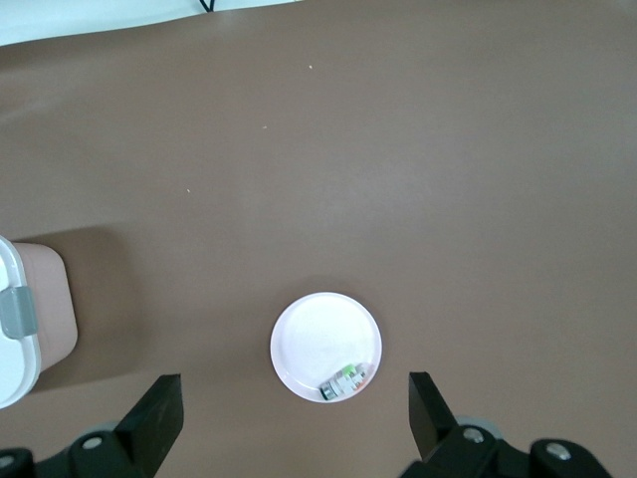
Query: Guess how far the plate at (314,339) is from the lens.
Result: About 25.7 inches.
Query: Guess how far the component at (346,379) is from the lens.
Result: About 24.9 inches.
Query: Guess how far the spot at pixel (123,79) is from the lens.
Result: About 25.4 inches.
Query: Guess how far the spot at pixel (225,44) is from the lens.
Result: About 25.5 inches.
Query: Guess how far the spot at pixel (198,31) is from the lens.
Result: About 25.4 inches.
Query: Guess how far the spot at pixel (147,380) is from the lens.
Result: About 25.8 inches.
